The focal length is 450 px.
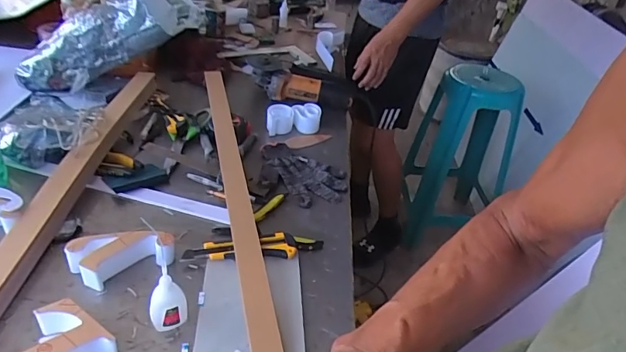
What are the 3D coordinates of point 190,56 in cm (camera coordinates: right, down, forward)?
(-31.5, -30.7, 114.7)

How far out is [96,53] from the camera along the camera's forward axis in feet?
3.16

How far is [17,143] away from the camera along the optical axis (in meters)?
0.76

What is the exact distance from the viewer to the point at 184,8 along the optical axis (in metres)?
0.99

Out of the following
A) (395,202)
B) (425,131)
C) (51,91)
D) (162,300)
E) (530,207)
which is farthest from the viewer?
(425,131)

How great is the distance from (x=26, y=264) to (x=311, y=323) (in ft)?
1.30

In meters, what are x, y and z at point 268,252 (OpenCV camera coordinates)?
(-0.067, 0.115, 0.676)

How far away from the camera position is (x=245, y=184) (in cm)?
77.6

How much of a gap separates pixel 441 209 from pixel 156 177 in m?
1.65

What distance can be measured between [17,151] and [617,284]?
2.788 ft

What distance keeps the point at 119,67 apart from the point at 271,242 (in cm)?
64.0

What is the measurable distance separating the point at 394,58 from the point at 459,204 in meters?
1.12

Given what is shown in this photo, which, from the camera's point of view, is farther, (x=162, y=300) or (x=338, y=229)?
(x=338, y=229)

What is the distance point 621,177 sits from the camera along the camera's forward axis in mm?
277

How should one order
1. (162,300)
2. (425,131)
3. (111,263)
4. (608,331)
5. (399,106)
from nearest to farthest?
(608,331), (162,300), (111,263), (399,106), (425,131)

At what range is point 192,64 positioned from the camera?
46.10 inches

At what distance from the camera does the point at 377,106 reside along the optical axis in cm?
136.1

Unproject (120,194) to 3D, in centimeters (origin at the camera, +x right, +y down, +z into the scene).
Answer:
(-32.6, 3.2, 75.7)

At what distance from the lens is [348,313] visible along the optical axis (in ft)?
2.08

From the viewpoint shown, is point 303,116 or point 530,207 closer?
point 530,207

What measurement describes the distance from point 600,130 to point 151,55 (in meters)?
1.00

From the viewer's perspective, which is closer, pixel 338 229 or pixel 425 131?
pixel 338 229

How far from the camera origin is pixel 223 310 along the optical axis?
60.0 centimetres
